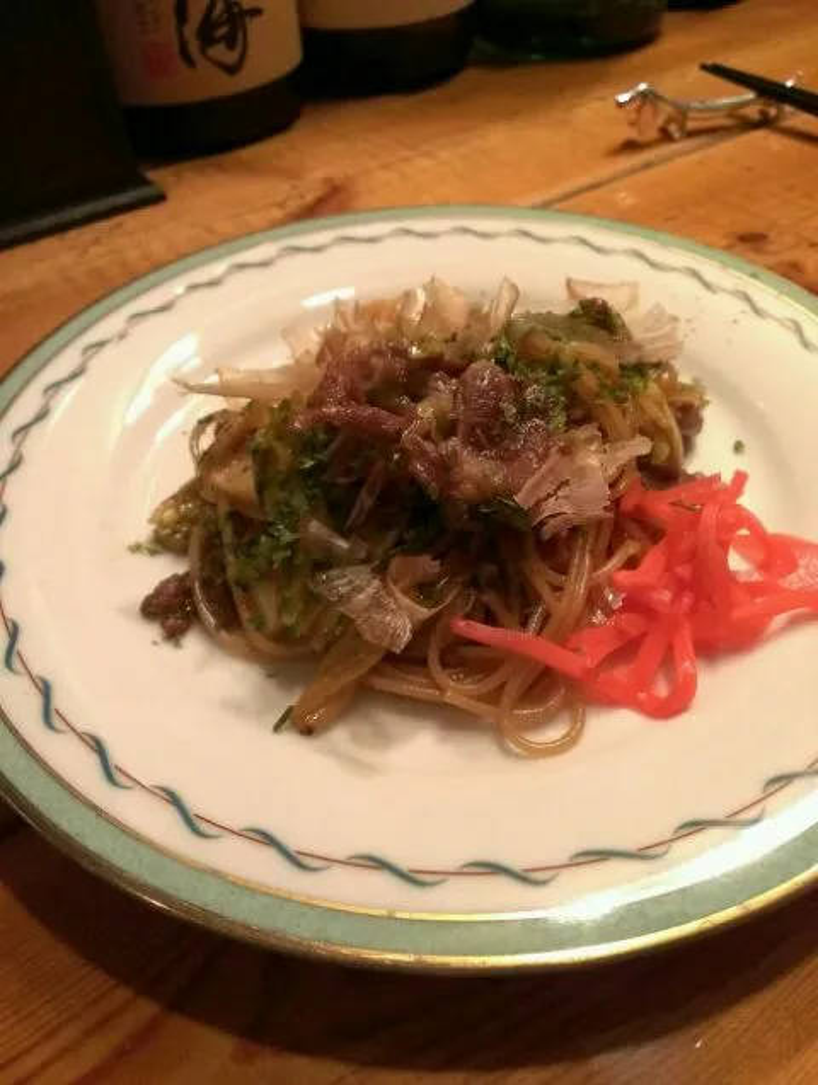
Prompt: Would you say the stir-fried noodles is wider than 36 cm? (yes/no)
Response: No.

Prompt: the depth at the stir-fried noodles? Roughly is fine.
Response: Roughly 38 cm from the viewpoint.

